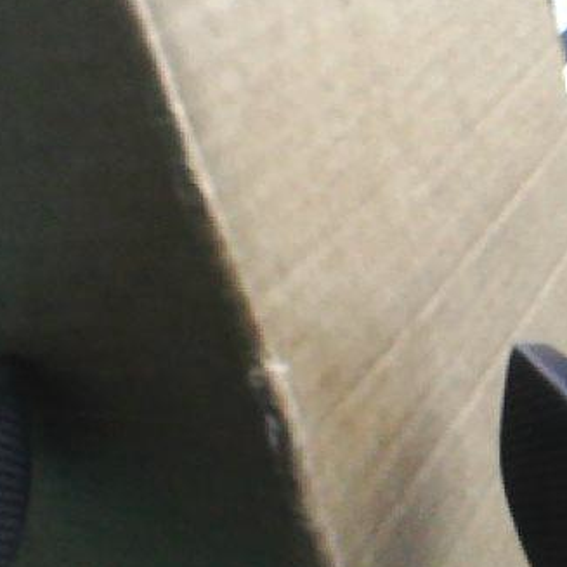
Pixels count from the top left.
<question>Does the creased board at pixel (370, 158) lie on the left-hand or right-hand side of the gripper?</question>
<answer>The creased board at pixel (370, 158) is positioned to the gripper's right.</answer>
<question>To aim at the creased board at pixel (370, 158), must I shift up or down in what my camera sees?</question>
<answer>Aiming the end effector at the creased board at pixel (370, 158) requires, in the camera image, a move up.</answer>
<question>how much further does the gripper need to advance to be level with the creased board at pixel (370, 158)
Use millimetres. Roughly is fine.</question>
<answer>The fingertips would draw even with the creased board at pixel (370, 158) after a forward move of 14 mm.</answer>
